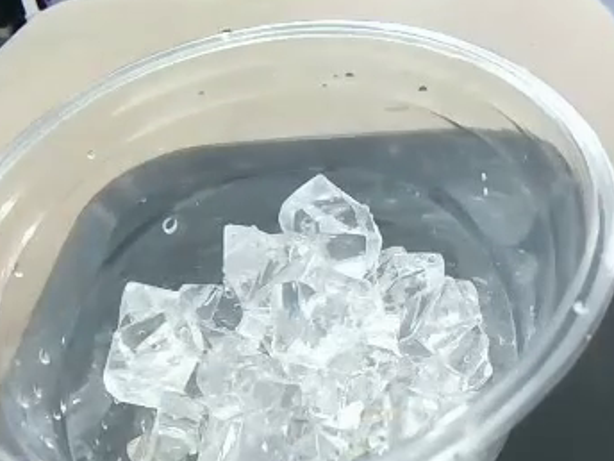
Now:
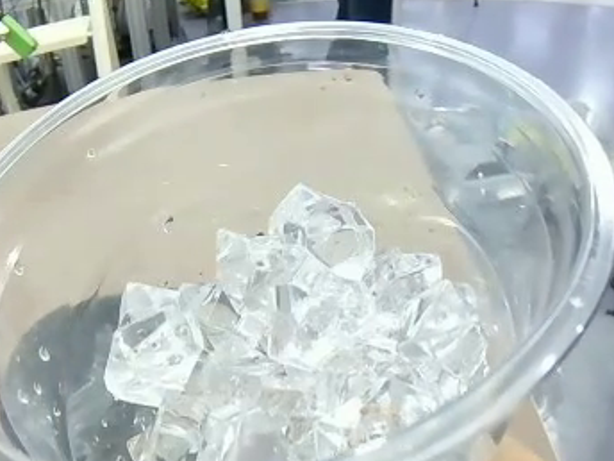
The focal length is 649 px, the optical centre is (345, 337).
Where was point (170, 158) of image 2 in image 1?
out of view
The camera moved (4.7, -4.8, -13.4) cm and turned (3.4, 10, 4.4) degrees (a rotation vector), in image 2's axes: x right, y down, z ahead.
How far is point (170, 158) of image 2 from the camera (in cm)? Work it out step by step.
Same point in image 1: out of view, so can't triangulate
Depth ≈ 13.6 cm
